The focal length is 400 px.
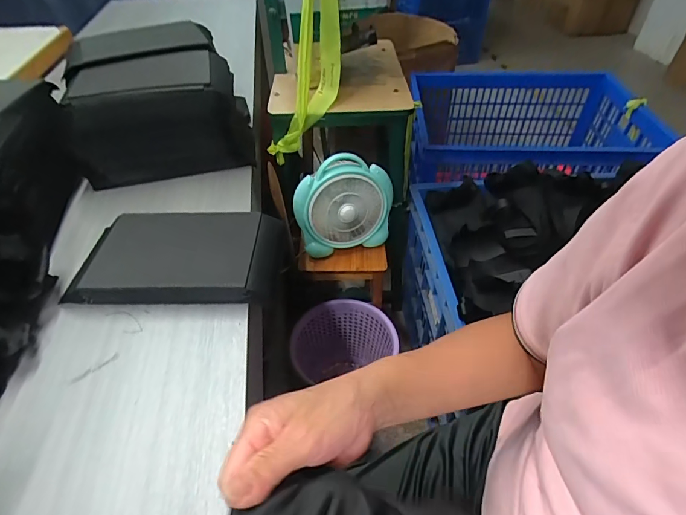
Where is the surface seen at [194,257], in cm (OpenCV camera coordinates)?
(-20.6, 0.0, 56.1)

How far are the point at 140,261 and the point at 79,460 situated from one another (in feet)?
0.807

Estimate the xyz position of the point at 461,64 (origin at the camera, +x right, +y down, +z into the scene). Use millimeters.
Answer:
(749, -1224, 2561)

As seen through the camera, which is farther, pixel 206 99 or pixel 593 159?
pixel 593 159

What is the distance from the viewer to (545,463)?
0.326 metres

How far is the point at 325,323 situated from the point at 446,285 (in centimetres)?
38.4

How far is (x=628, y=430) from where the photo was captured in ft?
0.740

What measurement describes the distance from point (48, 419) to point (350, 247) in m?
0.702

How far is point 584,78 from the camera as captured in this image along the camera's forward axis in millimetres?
1608

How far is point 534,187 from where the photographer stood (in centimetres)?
102.3

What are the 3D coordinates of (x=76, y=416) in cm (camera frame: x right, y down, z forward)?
(-28.5, 17.0, 43.2)

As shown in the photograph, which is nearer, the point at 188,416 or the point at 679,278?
the point at 679,278

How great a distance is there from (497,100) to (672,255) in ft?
5.740

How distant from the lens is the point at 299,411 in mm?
281

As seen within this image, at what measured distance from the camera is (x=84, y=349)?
1.638ft

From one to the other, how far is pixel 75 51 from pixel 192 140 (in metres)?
0.302

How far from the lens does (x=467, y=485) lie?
44.1 centimetres

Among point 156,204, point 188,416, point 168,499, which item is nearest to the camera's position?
point 168,499

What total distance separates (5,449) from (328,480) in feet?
1.227

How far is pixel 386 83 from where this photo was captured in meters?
1.018

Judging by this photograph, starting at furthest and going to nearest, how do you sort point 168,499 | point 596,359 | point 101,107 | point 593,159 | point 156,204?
point 593,159 → point 156,204 → point 101,107 → point 168,499 → point 596,359

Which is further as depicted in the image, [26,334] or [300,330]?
[300,330]

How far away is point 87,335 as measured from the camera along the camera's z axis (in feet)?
1.693
